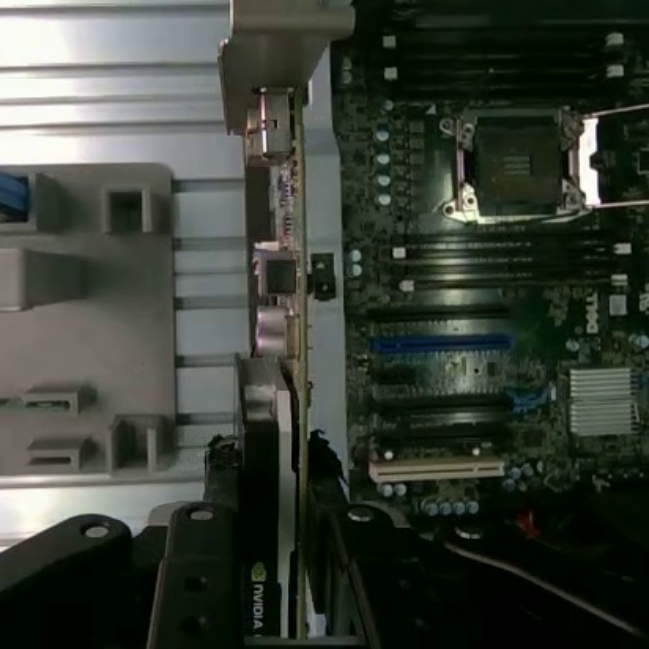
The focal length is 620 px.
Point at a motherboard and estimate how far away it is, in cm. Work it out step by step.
Location: (534, 289)
Opposite edges: (523, 35), (539, 496)
Apparent span = sqrt((539 - 523)^2 + (496 - 35)^2) = 461 px
Actual span ≈ 30.6 cm
Distance from the camera = focal length * actual span / apparent span = 620 * 30.6 / 461 = 41.2 cm
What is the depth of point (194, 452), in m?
0.424
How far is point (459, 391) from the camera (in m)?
0.411
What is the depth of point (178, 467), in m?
0.425
